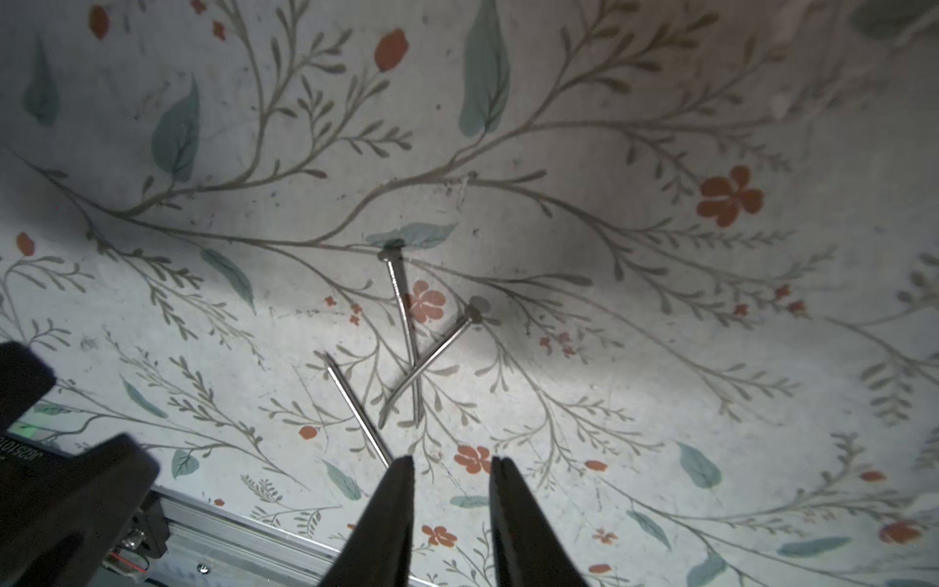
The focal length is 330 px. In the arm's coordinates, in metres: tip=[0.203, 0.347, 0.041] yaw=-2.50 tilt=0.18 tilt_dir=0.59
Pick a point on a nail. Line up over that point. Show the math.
Nail: pixel (337, 375)
Where the gripper would land: (474, 391)
Error right in the image ≈ -0.054 m
Error up in the image ≈ 0.001 m
Image right, in the arm's axes = (cos(yaw), sin(yaw)) = (cos(-2.50), sin(-2.50)) = (-0.801, -0.598)
Image up, in the arm's axes = (-sin(yaw), cos(yaw)) = (0.598, -0.801)
Move = error right * image right + error up * image up = -0.054 * (-0.801, -0.598) + 0.001 * (0.598, -0.801) = (0.044, 0.031) m
New position = tip + move = (0.203, 0.347) + (0.044, 0.031) = (0.247, 0.378) m
Distance to move = sqrt(0.044^2 + 0.031^2) = 0.054 m
Lined up before moving (within 0.02 m)? 0.054 >= 0.02, so no
